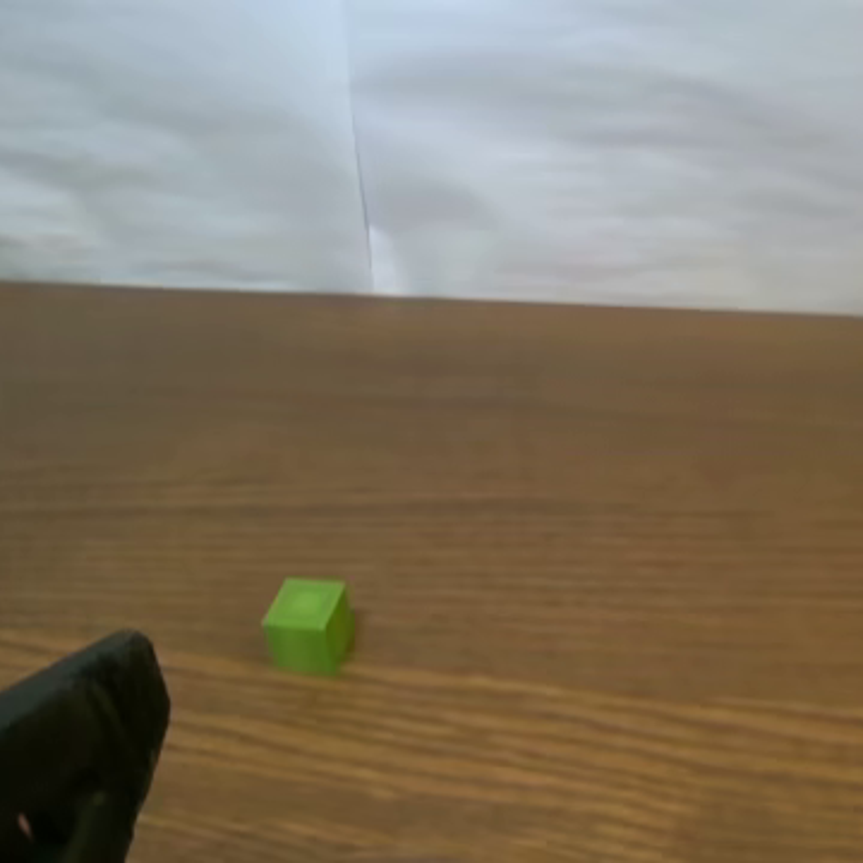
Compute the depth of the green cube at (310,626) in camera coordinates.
0.30 m
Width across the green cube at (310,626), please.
0.04 m
